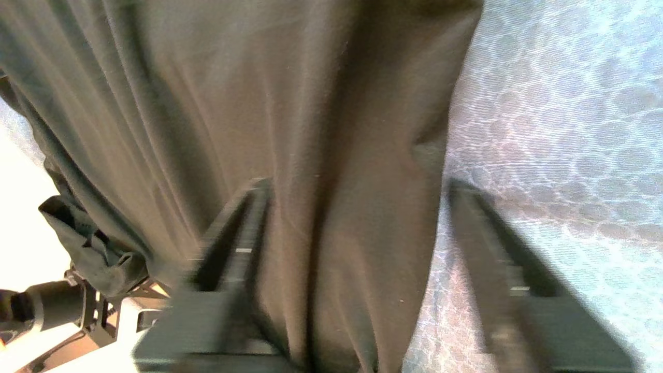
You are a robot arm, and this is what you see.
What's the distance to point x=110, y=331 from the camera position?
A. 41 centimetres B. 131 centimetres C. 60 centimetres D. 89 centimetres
C.
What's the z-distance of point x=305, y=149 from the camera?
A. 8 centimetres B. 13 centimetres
B.
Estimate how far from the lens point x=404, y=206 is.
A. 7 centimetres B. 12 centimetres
B.
